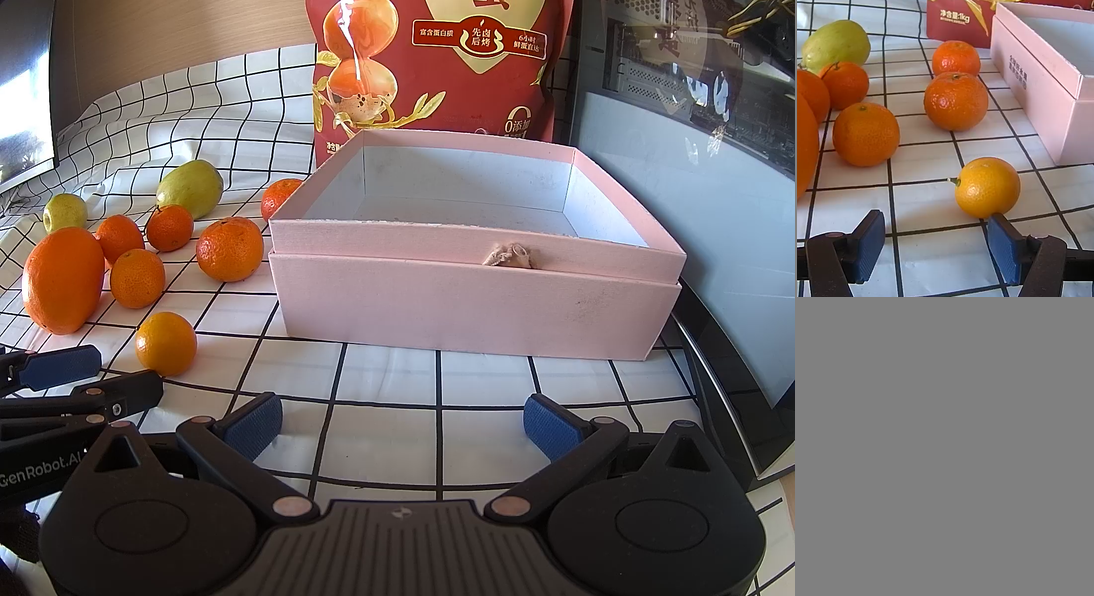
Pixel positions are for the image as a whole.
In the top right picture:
how far away is the green pear-like fruit near (836, 45) from the camera in this shot Answer: About 28 cm.
Which of these is closer to the viewer: the checked cloth near (925, 161) or the small yellow-orange citrus near (987, 188)? Answer: The small yellow-orange citrus is nearer.
need distance the green pear-like fruit near (836, 45) to the checked cloth near (925, 161) Answer: I'd say 15 cm.
How far is the spot at pixel (957, 79) from where the picture was taken? Answer: Depth: 23 cm.
In this picture, how far from the camera is the spot at pixel (908, 208)? Answer: 18 cm or so.
What depth would a depth sensor at the camera report for the spot at pixel (929, 281)? Answer: Somewhere near 15 cm.
How far away does the spot at pixel (913, 26) sit from the point where this was shot? Answer: 41 cm.
I wonder if the spot at pixel (1053, 1) is further away from the camera than the spot at pixel (1008, 149). Answer: Yep
